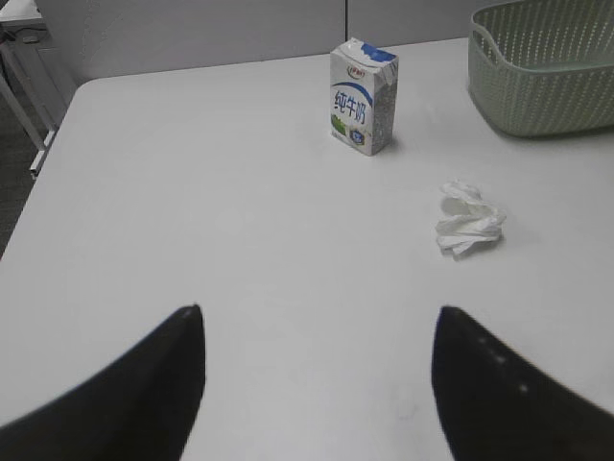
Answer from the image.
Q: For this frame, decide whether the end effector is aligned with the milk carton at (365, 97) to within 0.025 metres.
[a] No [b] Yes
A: a
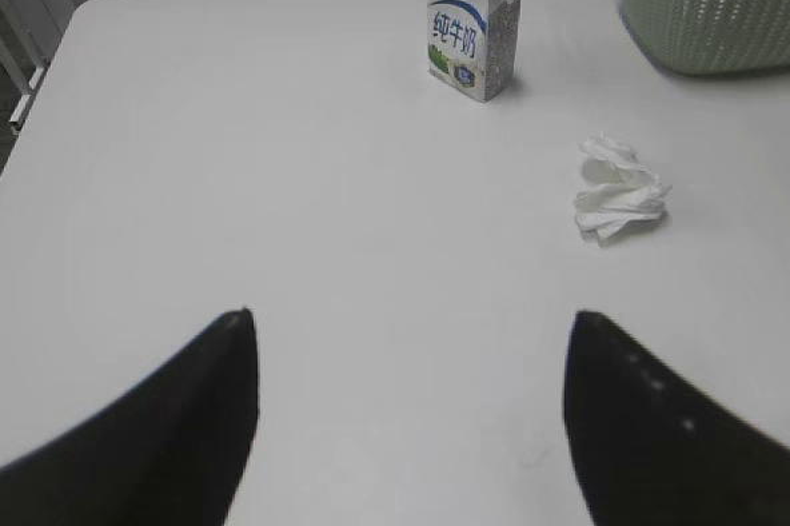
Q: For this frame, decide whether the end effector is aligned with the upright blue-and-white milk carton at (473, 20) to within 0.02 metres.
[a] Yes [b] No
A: b
